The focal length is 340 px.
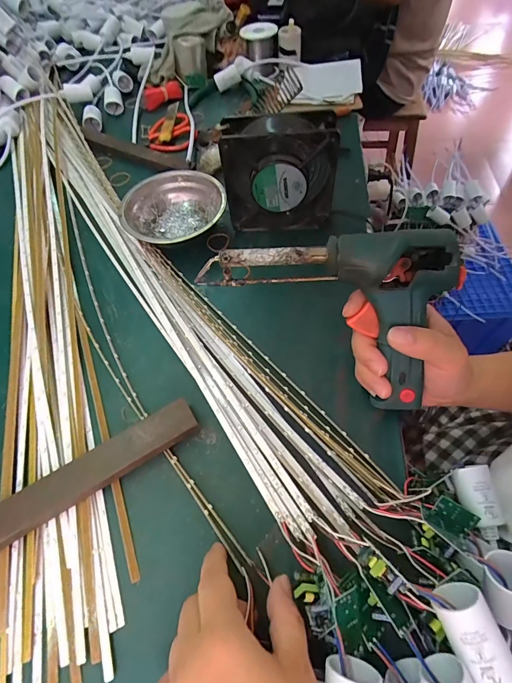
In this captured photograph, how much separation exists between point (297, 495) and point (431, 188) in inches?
32.28

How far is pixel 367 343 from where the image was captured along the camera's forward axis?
27.6cm

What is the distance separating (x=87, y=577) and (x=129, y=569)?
3.0 centimetres

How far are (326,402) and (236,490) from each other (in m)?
0.112

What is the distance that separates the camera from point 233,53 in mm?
647

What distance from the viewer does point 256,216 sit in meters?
0.419

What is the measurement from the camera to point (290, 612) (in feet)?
0.679

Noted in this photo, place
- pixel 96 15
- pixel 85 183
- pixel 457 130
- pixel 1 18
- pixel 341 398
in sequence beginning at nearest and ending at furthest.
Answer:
pixel 341 398 < pixel 85 183 < pixel 1 18 < pixel 96 15 < pixel 457 130

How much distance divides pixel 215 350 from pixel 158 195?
0.795 ft

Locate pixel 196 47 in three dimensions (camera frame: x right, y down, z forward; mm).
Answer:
(-104, -513, 590)

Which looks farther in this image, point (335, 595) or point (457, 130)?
point (457, 130)

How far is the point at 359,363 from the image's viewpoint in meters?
0.282

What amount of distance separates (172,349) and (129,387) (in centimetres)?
5.6

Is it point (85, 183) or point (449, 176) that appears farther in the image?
point (449, 176)

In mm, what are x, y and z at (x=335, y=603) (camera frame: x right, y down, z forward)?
(49, 160, 207)

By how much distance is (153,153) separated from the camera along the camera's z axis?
504 mm

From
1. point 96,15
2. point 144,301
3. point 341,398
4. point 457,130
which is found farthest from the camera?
point 457,130

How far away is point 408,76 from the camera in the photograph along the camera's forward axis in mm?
922

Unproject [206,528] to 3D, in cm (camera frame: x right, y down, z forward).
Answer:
(-4.0, 15.0, 27.1)

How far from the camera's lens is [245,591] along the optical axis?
0.794 ft

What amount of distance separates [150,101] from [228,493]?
2.192 feet

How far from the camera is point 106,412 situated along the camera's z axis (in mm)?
321
